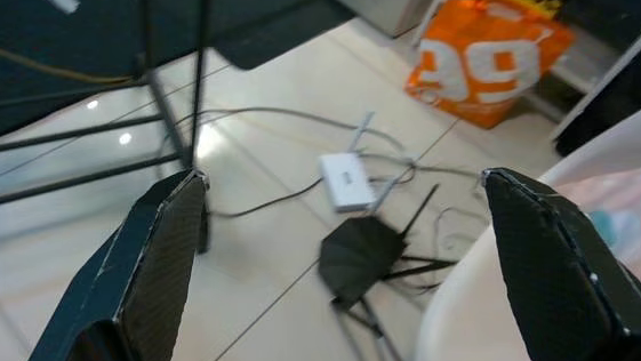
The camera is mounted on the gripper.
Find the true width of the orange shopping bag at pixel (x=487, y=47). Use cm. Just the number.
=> 32.9
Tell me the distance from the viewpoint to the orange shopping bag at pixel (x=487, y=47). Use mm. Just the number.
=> 1229
